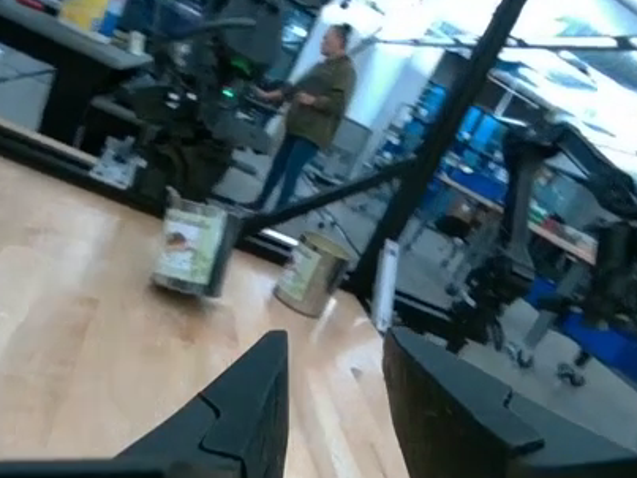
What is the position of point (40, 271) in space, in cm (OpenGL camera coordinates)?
(-25.4, -2.9, -44.8)

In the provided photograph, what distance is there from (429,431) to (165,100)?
0.496 m

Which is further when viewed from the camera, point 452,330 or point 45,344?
point 452,330

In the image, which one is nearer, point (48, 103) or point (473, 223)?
point (48, 103)

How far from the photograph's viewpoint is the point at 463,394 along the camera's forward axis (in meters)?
0.074

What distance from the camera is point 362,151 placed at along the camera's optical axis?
496.6cm

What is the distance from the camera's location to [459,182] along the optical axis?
509.0 cm

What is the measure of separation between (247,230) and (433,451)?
2.336 feet

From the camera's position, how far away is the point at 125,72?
106.9 centimetres

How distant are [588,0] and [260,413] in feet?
17.079

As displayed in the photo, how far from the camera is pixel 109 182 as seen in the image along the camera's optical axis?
70.1 cm

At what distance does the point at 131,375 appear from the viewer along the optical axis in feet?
1.241

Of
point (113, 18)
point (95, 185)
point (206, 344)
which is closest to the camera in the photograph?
point (206, 344)

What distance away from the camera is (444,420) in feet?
0.246

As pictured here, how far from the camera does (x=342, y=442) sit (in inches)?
17.12

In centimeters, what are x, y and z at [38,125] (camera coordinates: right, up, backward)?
(-56.2, 22.7, -99.5)

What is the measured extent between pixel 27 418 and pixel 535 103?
535.6 cm

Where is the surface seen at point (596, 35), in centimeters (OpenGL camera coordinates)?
(231.0, 169.2, -446.0)

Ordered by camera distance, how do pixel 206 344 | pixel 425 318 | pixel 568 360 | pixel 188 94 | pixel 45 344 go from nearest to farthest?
pixel 45 344 → pixel 206 344 → pixel 188 94 → pixel 425 318 → pixel 568 360

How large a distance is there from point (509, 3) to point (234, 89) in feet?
1.430

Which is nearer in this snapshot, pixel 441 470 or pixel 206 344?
pixel 441 470

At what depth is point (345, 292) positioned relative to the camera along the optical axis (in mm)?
839

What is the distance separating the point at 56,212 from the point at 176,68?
0.734ft
